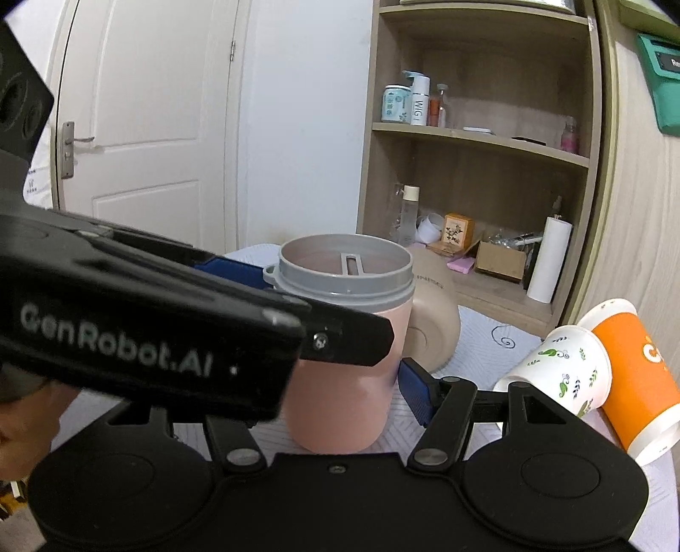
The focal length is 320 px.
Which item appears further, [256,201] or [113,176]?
[256,201]

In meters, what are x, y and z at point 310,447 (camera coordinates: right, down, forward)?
(-0.014, 0.082, 0.155)

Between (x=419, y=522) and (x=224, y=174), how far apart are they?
1475mm

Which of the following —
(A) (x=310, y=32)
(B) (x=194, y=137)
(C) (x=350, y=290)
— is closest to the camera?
(C) (x=350, y=290)

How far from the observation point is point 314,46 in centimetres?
96.0

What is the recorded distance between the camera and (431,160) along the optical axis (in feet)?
2.672

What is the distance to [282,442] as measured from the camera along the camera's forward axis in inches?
6.67

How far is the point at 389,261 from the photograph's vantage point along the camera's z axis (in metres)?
0.133

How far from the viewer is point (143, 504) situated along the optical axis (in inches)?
1.47

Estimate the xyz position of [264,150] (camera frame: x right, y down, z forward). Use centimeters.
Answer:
(-32.2, -63.4, 126.9)

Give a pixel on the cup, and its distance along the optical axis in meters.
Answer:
(344, 382), 0.128 meters

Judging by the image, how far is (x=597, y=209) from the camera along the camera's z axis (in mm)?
385

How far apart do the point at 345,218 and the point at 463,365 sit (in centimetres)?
97.1

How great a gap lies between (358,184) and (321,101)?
366mm

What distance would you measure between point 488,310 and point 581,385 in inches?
17.19

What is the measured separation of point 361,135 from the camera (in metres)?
1.002

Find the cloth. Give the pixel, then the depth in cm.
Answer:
(488,335), 29.2 cm

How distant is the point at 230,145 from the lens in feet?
4.103

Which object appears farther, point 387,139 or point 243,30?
point 243,30
